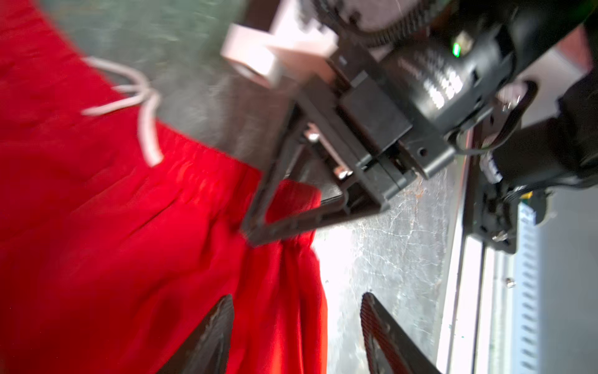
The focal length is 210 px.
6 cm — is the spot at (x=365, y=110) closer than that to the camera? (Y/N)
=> N
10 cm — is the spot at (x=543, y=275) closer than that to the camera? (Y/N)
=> N
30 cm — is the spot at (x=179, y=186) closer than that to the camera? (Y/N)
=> Y
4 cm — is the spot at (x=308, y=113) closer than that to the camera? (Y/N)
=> N
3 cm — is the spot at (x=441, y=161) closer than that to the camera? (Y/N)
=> N
